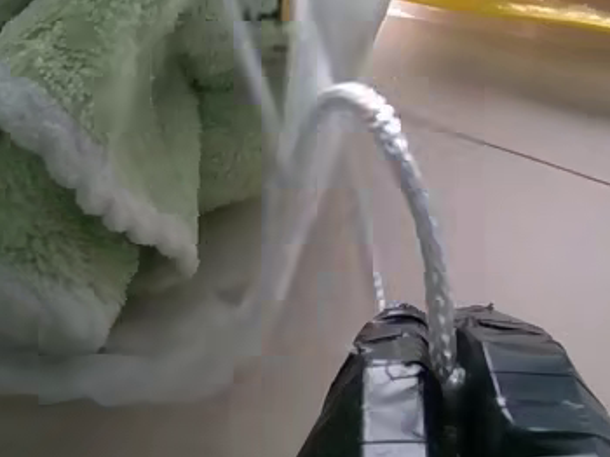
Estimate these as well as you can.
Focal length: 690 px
- What's the range from the camera to pixel (x=77, y=255)?
- Roughly 5.9 in
- Where along the depth axis is pixel (x=44, y=138), counting from the camera?
- Roughly 5.2 in
- What's the range from the camera to pixel (x=147, y=185)?
- Roughly 6.0 in
